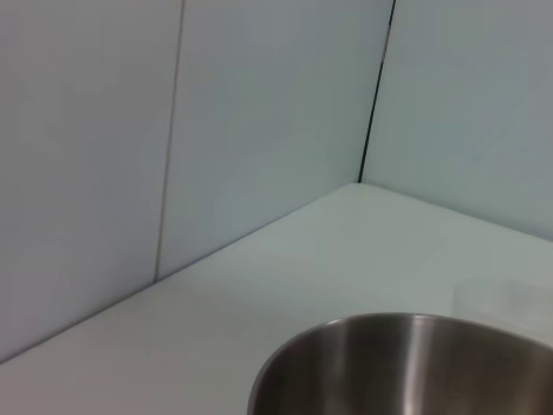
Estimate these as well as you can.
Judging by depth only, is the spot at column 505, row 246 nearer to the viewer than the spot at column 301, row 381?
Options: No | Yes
No
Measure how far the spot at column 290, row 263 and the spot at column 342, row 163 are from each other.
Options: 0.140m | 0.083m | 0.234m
0.234m
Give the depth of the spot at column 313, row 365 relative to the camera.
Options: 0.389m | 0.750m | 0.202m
0.389m
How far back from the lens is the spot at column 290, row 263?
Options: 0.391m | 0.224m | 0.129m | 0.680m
0.680m
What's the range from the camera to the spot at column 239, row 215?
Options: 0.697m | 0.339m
0.697m
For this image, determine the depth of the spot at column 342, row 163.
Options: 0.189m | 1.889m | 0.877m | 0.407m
0.877m
